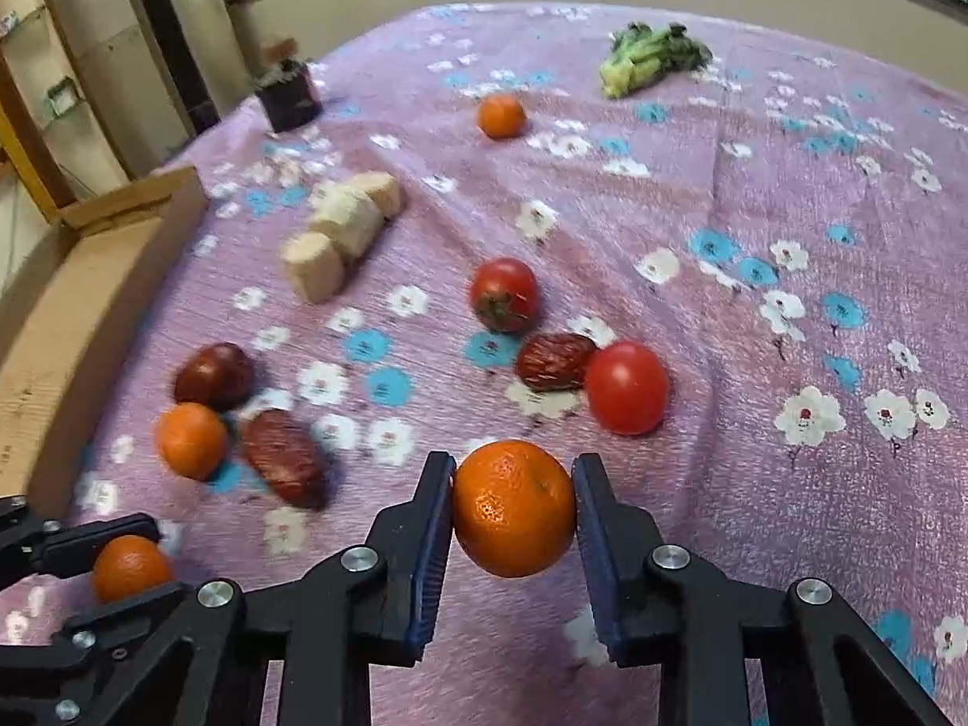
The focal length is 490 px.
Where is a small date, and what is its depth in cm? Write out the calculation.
Position in the image: (554, 361)
Opposite edges: (555, 332), (558, 390)
Size in the image = sqrt((558 - 555)**2 + (390 - 332)**2) = 58 px
Real size ~ 2.2 cm
Distance = focal length * real size / size in the image = 490 * 2.2 / 58 = 18.6 cm
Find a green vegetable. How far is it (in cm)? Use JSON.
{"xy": [648, 54], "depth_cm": 34.7}
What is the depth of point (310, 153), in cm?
35.0
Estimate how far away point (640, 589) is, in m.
0.07
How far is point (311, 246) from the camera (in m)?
0.22
